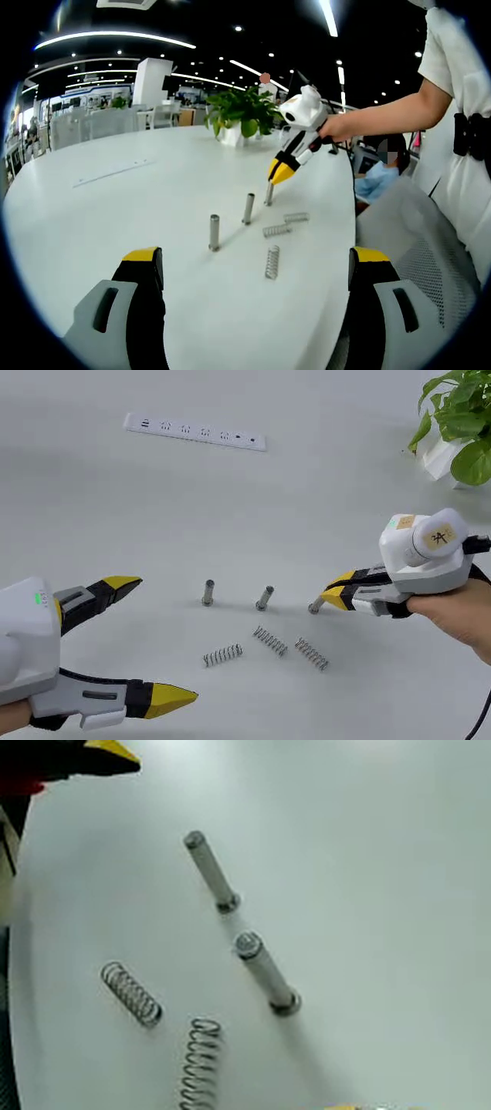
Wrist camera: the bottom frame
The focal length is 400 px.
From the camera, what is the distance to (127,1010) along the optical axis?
0.24m

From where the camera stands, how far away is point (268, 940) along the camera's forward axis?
0.23m

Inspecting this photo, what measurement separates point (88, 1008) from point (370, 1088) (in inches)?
7.25

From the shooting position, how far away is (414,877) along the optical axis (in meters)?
0.23

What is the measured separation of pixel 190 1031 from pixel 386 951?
116mm

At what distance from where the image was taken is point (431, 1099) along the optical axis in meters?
0.15

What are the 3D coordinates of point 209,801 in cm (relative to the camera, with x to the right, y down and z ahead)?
(-3.5, -10.5, 33.9)

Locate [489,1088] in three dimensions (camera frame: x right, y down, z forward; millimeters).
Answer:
(105, 76, 146)

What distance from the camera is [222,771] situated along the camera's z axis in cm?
36.6

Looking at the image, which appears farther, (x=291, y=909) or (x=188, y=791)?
(x=188, y=791)

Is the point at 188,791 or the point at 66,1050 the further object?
the point at 188,791

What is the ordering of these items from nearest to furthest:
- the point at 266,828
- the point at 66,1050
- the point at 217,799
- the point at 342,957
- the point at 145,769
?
the point at 342,957, the point at 66,1050, the point at 266,828, the point at 217,799, the point at 145,769

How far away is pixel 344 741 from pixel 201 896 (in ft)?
0.66

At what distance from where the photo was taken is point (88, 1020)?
0.811ft

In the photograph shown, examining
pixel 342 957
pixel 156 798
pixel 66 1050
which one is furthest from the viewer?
pixel 156 798

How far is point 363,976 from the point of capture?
0.660 feet

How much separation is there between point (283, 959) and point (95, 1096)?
0.14 metres

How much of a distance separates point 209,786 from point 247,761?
0.04 meters

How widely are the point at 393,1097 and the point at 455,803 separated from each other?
20.9 cm

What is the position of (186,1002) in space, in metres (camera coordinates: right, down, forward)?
(-0.035, 0.044, 0.229)

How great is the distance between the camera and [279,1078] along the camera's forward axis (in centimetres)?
18.5

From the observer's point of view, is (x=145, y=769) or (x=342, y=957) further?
(x=145, y=769)

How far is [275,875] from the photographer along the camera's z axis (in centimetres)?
26.2
